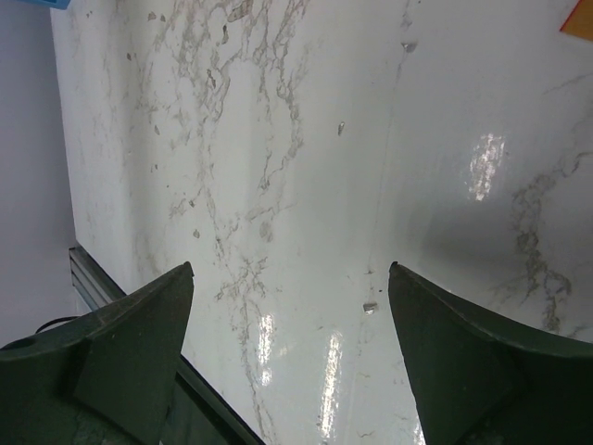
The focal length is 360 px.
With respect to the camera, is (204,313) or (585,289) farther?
(204,313)

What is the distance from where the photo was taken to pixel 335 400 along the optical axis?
0.209 m

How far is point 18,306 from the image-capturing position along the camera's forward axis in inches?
25.14

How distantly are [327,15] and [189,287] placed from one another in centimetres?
13.9

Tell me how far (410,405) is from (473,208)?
10.0 centimetres

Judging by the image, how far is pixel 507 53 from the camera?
120mm

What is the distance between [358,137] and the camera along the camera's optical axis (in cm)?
16.9

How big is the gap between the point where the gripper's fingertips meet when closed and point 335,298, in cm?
5.6

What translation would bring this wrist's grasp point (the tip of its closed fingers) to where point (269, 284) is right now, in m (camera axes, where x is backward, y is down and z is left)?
(-0.088, 0.019, 0.015)

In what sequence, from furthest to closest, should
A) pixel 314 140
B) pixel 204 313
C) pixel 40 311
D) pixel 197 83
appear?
pixel 40 311, pixel 204 313, pixel 197 83, pixel 314 140

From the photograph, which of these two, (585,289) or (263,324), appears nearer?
(585,289)

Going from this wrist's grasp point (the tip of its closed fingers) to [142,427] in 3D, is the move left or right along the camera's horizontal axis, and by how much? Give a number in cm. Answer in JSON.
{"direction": "left", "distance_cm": 4.0}

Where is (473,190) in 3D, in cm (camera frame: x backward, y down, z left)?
(-13.5, -1.2, -6.7)

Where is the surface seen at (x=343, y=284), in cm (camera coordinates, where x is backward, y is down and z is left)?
(-19.1, 3.2, -2.5)

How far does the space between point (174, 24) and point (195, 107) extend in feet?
0.218

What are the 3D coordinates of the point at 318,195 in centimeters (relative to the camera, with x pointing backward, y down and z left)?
(-19.3, -1.5, -1.2)

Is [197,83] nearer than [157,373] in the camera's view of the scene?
No

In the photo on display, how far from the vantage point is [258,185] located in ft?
0.752

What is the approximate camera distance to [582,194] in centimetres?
11.2

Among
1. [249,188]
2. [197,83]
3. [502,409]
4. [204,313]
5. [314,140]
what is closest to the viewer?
[502,409]

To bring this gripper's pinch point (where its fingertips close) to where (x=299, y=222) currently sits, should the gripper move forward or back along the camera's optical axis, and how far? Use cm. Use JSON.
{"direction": "forward", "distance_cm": 5.8}

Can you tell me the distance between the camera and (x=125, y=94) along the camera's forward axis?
36.3 cm

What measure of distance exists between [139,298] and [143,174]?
0.286 metres

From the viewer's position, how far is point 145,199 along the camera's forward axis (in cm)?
36.6

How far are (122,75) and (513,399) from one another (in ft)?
1.335

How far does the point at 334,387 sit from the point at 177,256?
0.193 m

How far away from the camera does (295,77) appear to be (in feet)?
0.629
